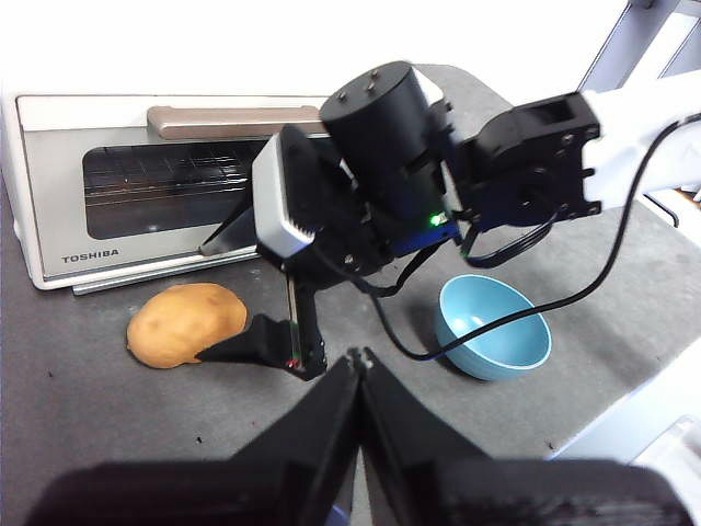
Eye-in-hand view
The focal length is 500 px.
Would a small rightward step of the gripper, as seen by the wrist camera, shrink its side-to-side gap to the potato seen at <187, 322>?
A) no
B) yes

A

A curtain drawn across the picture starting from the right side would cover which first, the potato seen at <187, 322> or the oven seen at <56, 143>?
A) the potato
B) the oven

A

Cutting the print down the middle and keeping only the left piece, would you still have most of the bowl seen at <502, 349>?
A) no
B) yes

A

